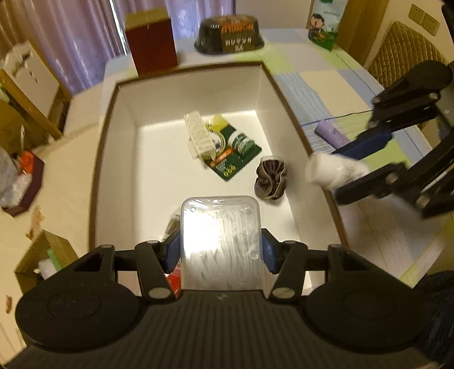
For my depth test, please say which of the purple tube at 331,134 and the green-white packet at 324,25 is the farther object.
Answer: The green-white packet
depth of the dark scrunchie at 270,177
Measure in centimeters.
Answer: 27.8 centimeters
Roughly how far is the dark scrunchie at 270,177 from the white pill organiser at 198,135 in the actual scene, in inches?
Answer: 5.0 inches
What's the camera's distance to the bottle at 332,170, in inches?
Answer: 5.0 inches
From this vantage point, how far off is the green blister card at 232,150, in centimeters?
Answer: 35.4 centimeters
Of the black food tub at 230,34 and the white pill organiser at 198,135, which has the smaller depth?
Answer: The white pill organiser
